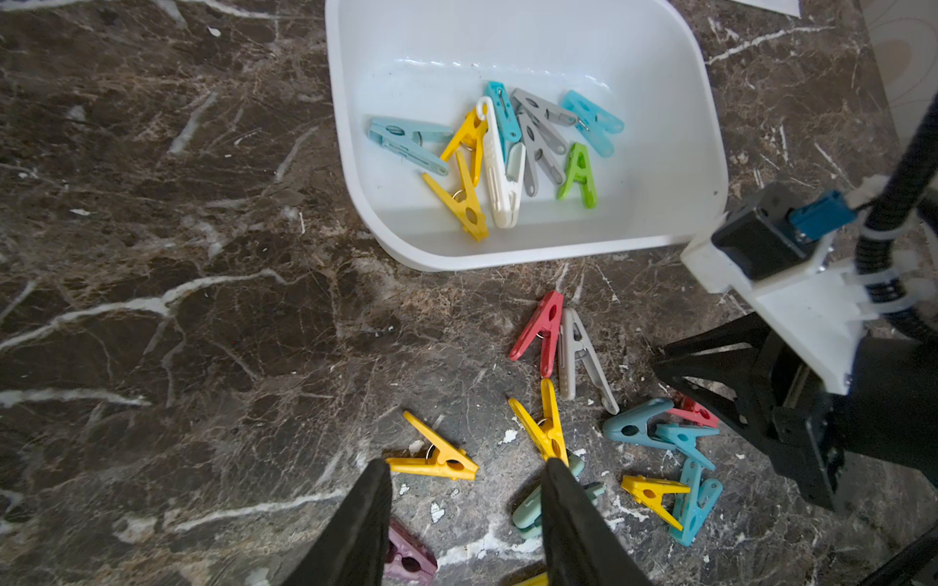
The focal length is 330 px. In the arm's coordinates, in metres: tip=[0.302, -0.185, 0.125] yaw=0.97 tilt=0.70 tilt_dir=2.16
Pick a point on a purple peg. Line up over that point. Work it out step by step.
Purple peg: at (408, 555)
Going straight down, the gripper lands at: (411, 416)
Error right in the picture ≈ 0.000 m
Error up in the picture ≈ -0.070 m
Picture right, in the arm's axes = (cos(yaw), sin(yaw)) = (cos(0.97), sin(0.97)) = (0.565, 0.825)
Picture up, in the arm's axes = (-sin(yaw), cos(yaw)) = (-0.825, 0.565)
Move = error right × picture right + error up × picture up = 0.000 × (0.565, 0.825) + (-0.070) × (-0.825, 0.565) = (0.058, -0.040) m
Target = tip + move = (0.302, -0.185) + (0.058, -0.040) = (0.360, -0.225) m
Distance to move = √(0.058² + (-0.040)²) = 0.070 m
Lined up before the move (within 0.02 m)? 0.070 ≥ 0.02, so no
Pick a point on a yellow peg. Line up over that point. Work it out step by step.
Yellow peg: at (436, 454)
Going straight down, the gripper lands at: (411, 416)
Error right in the picture ≈ 0.015 m
Error up in the picture ≈ -0.022 m
Picture right, in the arm's axes = (cos(yaw), sin(yaw)) = (cos(0.97), sin(0.97)) = (0.565, 0.825)
Picture up, in the arm's axes = (-sin(yaw), cos(yaw)) = (-0.825, 0.565)
Move = error right × picture right + error up × picture up = 0.015 × (0.565, 0.825) + (-0.022) × (-0.825, 0.565) = (0.027, 0.000) m
Target = tip + move = (0.302, -0.185) + (0.027, 0.000) = (0.329, -0.185) m
Distance to move = √(0.027² + 0.000²) = 0.027 m
Lined up before the move (within 0.02 m)? 0.027 ≥ 0.02, so no
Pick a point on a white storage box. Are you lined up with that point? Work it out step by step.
White storage box: at (337, 101)
Going straight down, the gripper lands at: (411, 416)
Error right in the picture ≈ -0.045 m
Error up in the picture ≈ 0.138 m
Picture right, in the arm's axes = (cos(yaw), sin(yaw)) = (cos(0.97), sin(0.97)) = (0.565, 0.825)
Picture up, in the arm's axes = (-sin(yaw), cos(yaw)) = (-0.825, 0.565)
Move = error right × picture right + error up × picture up = -0.045 × (0.565, 0.825) + 0.138 × (-0.825, 0.565) = (-0.139, 0.041) m
Target = tip + move = (0.302, -0.185) + (-0.139, 0.041) = (0.163, -0.144) m
Distance to move = √((-0.139)² + 0.041²) = 0.145 m
Lined up (within 0.02 m)? 0.145 ≥ 0.02, so no
